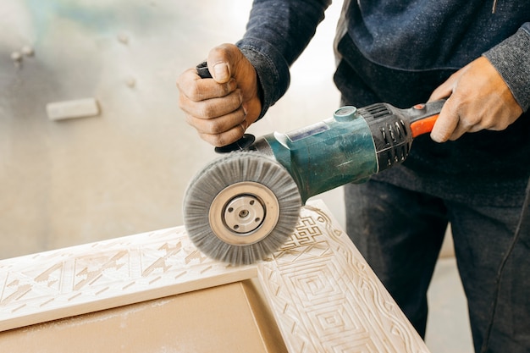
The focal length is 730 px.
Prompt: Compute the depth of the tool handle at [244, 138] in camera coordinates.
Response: About 806 mm.

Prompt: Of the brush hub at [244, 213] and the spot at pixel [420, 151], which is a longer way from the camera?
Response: The spot at pixel [420, 151].

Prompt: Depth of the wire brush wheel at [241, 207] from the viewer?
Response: About 785 mm.

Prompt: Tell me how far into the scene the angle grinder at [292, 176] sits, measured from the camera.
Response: About 792 mm.

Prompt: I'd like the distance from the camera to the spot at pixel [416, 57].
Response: About 863 mm.

